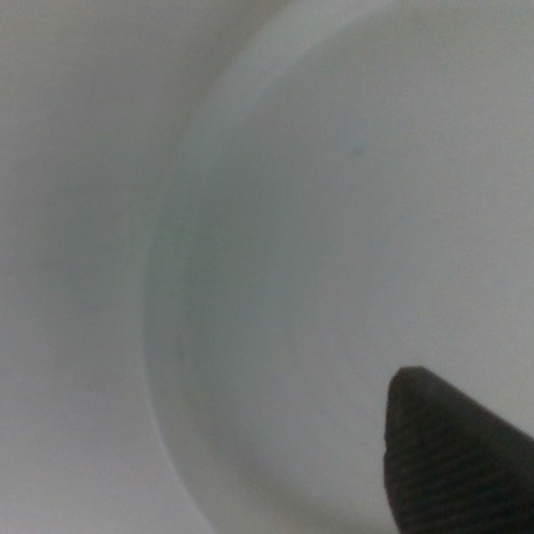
> Should the hand be moved left or right to match up with the white bowl at column 416, row 253?
right
> What is the distance between the camera and the white bowl at column 416, row 253? A rough figure will do. Write numbers in words.
twenty centimetres
